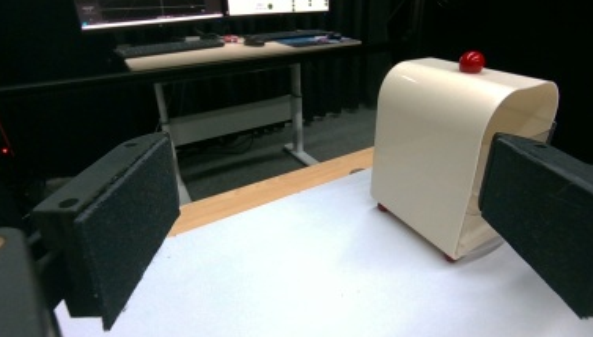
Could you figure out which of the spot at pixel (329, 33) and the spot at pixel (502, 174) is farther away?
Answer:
the spot at pixel (329, 33)
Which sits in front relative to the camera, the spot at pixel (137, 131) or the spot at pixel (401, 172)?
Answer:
the spot at pixel (401, 172)
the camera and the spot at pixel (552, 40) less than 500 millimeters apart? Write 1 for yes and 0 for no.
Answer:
0
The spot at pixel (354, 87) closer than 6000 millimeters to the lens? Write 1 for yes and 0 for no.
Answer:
1
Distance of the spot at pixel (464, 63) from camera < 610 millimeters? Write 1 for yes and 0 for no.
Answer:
1
